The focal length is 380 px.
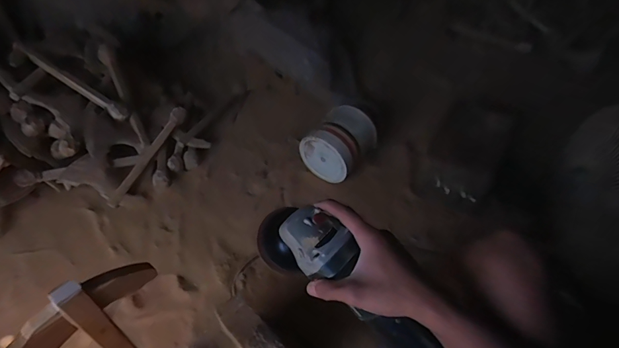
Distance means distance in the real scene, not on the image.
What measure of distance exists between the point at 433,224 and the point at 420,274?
670mm

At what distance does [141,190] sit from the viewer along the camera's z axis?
3.796 feet

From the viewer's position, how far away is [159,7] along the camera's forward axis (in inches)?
52.00

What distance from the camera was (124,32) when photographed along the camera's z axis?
4.432 feet

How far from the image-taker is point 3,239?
1.051 metres

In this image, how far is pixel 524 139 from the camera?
1.094m

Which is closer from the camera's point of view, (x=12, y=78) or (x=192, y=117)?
(x=12, y=78)

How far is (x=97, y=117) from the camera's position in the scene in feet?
3.627

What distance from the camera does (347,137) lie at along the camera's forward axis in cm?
113.5

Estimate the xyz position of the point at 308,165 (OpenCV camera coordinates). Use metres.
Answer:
(-0.003, -0.027, 1.231)

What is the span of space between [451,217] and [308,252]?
2.771ft

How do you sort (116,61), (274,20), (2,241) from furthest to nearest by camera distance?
(274,20) > (116,61) > (2,241)

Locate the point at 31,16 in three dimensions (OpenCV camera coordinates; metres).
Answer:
(-0.884, -0.499, 1.205)

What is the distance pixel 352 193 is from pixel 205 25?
0.815 metres

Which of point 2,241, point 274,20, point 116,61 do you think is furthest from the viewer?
point 274,20

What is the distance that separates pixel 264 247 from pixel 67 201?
92.0cm

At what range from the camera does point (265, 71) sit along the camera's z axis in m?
1.450

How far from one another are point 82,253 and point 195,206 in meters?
0.316

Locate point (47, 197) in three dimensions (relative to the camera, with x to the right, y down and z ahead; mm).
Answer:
(-798, 72, 1156)

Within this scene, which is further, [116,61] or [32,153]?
[116,61]

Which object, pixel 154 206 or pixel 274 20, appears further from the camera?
pixel 274 20

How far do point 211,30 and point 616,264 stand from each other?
52.95 inches

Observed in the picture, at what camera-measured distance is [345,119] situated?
3.781ft
